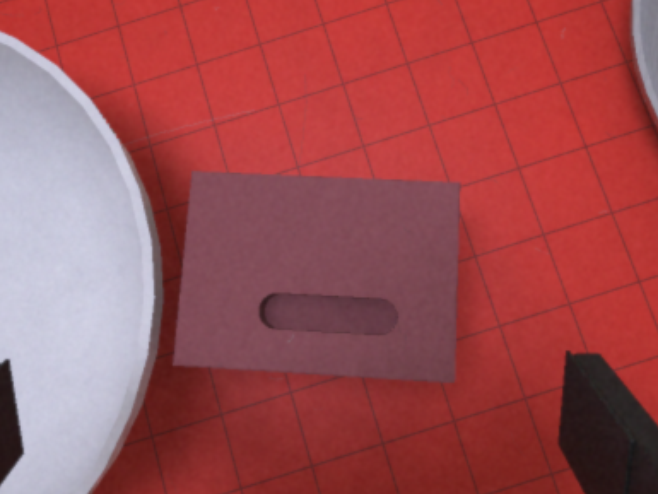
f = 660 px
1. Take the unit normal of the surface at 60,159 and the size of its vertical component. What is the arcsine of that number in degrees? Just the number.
46
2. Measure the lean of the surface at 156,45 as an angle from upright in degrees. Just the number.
90
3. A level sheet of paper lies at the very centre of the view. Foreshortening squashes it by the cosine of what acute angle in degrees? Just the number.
8
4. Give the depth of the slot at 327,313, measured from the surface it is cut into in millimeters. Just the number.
10
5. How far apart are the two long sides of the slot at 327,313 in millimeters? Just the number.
10
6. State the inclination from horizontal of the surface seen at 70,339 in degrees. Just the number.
12
